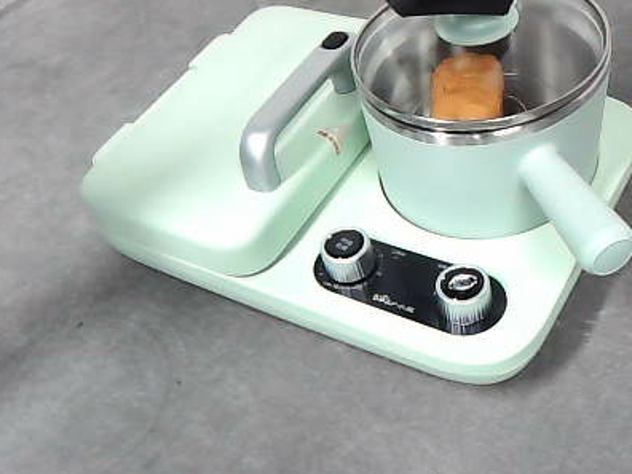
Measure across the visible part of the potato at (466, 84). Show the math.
Real size ≈ 4.4 cm
Edges: (431, 84), (503, 84)
Size in pixels = 503 - 431 = 72 px
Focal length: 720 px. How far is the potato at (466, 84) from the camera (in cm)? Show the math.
Depth = focal length × real size / size in pixels = 720 × 4.4 / 72 = 44.0 cm
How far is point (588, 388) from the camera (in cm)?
45.8
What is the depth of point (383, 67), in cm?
47.0
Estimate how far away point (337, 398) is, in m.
0.485
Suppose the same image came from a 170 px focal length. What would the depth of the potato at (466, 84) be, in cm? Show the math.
Depth = focal length × real size / size in pixels = 170 × 4.4 / 72 = 10.4 cm
